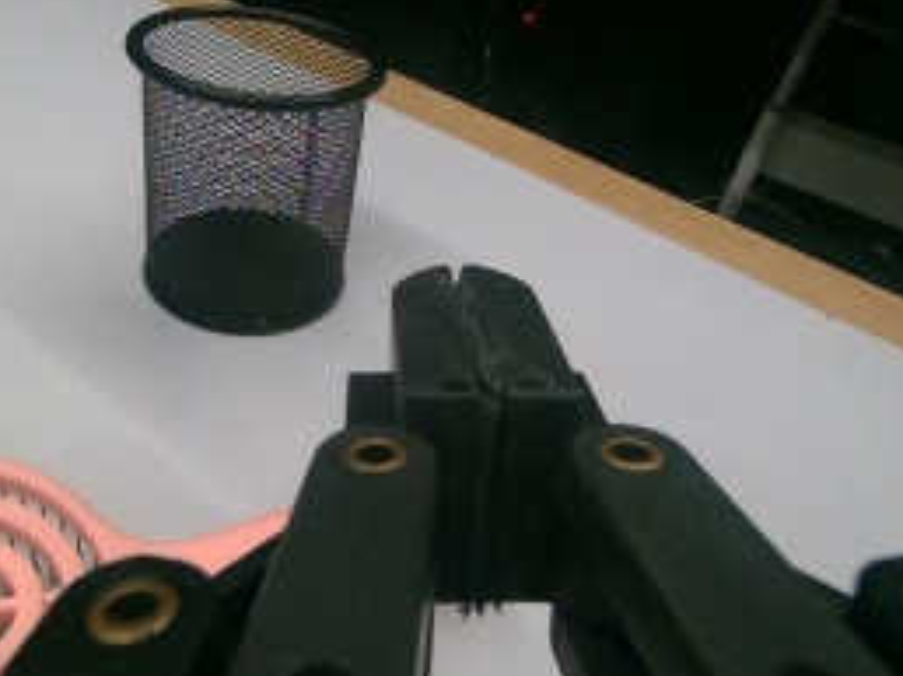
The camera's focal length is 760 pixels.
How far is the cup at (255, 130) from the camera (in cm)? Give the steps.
True span: about 12.6 cm
Edge pixels: (255, 8), (255, 334)
Span in the image = 334 - 8 = 326 px
Distance = focal length * true span / span in the image = 760 * 12.6 / 326 = 29.4 cm
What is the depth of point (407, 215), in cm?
38.8
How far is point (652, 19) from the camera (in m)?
1.59
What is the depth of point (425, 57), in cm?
165.4
